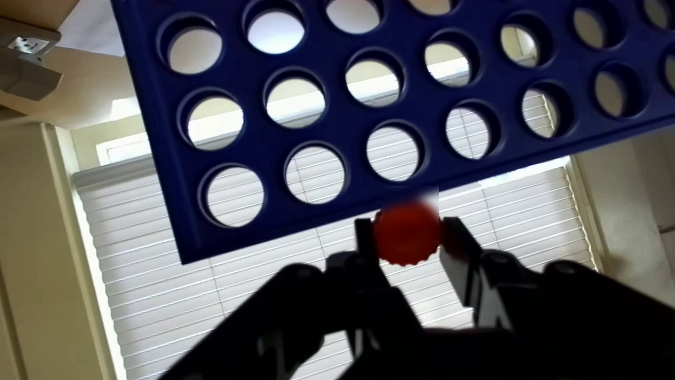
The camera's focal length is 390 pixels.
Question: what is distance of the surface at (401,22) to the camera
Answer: 6.4 inches

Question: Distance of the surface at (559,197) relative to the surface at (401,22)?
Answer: 28.0 inches

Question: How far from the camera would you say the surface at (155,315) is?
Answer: 25.7 inches

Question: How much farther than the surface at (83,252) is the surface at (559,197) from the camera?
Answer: 4.5 inches

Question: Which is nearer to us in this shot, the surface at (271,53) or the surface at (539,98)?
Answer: the surface at (271,53)

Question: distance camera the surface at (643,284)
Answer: 28.9 inches

